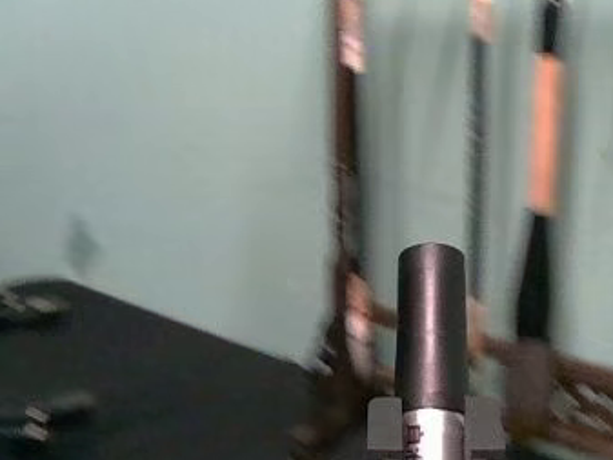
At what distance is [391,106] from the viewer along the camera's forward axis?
50.6 cm

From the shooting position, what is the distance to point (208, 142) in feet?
2.15

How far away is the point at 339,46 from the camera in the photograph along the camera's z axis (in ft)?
1.41

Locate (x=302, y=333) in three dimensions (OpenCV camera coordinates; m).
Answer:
(-0.001, 0.089, 0.632)

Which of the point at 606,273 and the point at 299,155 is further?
the point at 299,155

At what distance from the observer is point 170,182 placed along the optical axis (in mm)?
708

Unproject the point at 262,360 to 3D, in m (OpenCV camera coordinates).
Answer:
(-0.036, 0.114, 0.645)

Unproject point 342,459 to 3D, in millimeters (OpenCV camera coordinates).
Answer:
(26, 159, 507)

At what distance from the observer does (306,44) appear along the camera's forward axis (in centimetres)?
55.2

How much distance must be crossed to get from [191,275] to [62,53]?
0.28m

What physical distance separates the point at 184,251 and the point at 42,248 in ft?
0.87

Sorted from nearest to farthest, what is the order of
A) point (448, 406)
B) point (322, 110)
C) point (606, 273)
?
point (448, 406) < point (606, 273) < point (322, 110)

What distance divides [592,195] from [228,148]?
1.089 ft

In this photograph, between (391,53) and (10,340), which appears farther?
(10,340)

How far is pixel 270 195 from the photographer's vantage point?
0.62 metres

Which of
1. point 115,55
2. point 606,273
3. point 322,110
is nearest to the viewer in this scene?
point 606,273

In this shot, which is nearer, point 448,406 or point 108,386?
point 448,406

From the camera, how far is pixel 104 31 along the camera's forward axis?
2.353ft

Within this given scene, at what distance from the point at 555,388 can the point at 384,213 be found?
188 millimetres

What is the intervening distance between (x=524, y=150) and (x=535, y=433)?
17.3 cm

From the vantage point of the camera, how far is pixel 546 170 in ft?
1.18

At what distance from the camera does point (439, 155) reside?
0.49 metres

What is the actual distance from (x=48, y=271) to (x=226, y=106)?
0.39 meters
